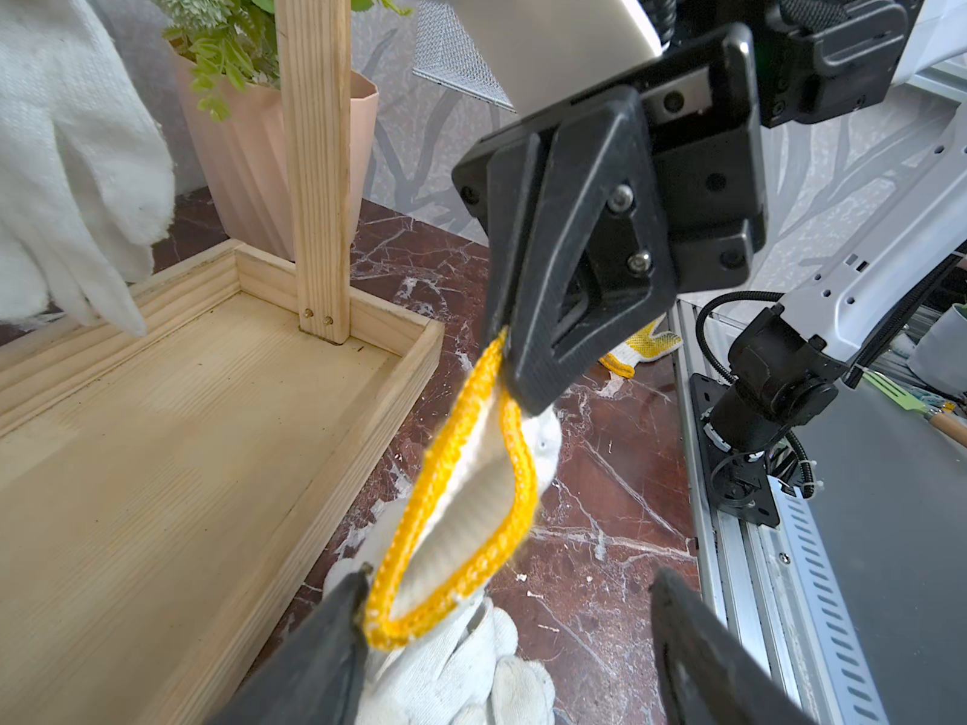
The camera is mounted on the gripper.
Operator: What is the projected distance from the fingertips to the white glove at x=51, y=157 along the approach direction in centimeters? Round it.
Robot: 12 cm
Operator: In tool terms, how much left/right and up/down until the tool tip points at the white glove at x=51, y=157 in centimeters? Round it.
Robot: Left by 19 cm / up by 8 cm
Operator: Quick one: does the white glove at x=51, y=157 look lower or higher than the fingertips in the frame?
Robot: Higher
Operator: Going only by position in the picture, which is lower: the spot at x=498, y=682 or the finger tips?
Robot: The spot at x=498, y=682
